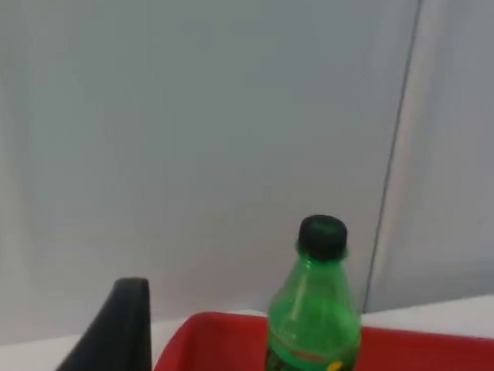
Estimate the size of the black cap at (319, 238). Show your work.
Actual size: about 2.9 cm
Endpoints: (299, 238), (346, 238)
Size in pixels = 346 - 299 = 47 px
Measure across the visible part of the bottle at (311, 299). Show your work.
Actual size: about 5.0 cm
Endpoints: (273, 299), (350, 299)
Size in pixels = 350 - 273 = 77 px
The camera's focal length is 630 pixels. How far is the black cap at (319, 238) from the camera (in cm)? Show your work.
Depth = focal length * actual size / size in pixels = 630 * 2.9 / 47 = 38.9 cm
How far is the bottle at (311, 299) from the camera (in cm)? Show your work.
Depth = focal length * actual size / size in pixels = 630 * 5.0 / 77 = 40.9 cm
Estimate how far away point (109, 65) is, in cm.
50.0
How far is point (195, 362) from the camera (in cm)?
60.2
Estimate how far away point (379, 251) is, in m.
0.66
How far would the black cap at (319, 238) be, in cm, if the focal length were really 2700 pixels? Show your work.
Depth = focal length * actual size / size in pixels = 2700 * 2.9 / 47 = 166.6 cm
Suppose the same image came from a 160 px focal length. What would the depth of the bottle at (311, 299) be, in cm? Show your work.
Depth = focal length * actual size / size in pixels = 160 * 5.0 / 77 = 10.4 cm
